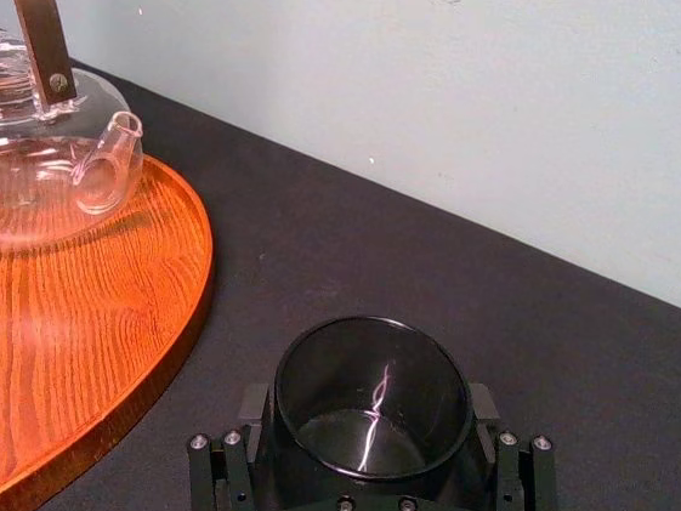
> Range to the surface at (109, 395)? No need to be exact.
21 cm
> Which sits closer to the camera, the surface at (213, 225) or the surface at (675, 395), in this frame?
the surface at (675, 395)
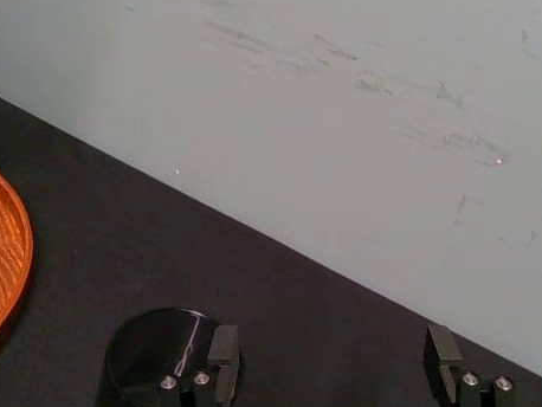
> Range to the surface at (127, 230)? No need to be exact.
40 cm
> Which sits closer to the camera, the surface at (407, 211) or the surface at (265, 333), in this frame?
the surface at (265, 333)
